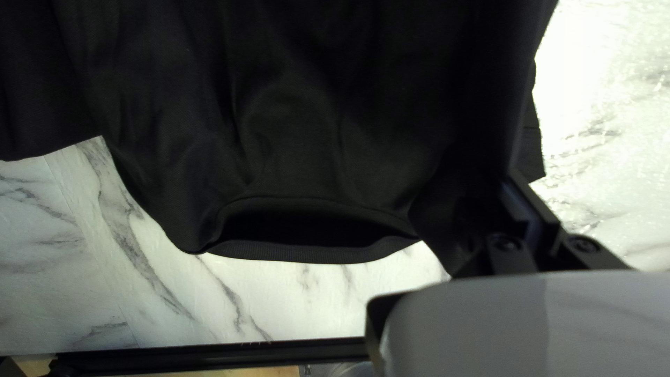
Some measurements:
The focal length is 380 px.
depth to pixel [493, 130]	14.2 centimetres.
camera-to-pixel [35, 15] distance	20.2 centimetres.
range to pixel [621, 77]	24.2 centimetres.
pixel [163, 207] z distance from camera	21.4 centimetres.
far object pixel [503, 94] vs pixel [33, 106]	Pixel [33, 106].
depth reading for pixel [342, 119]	22.7 centimetres.
